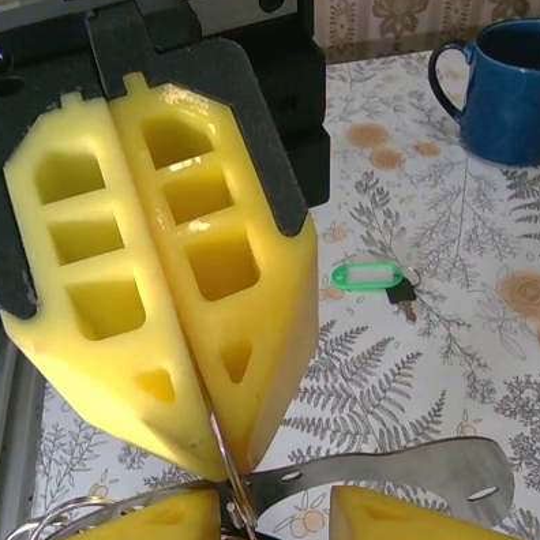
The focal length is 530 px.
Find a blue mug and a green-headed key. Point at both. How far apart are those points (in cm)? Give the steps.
Blue mug: at (524, 79), depth: about 37.7 cm
Green-headed key: at (367, 276), depth: about 36.7 cm
Offset across the image: about 18.2 cm
Depth offset = 37.7 - 36.7 = 1.0 cm
Total distance = sqrt(offset across the image^2 + depth offset^2) = sqrt(18.2^2 + 1.0^2) = 18.2 cm
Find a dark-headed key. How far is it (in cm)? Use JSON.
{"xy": [404, 299], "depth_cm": 35.5}
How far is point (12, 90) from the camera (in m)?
0.098
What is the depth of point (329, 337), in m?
0.341
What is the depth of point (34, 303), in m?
0.080
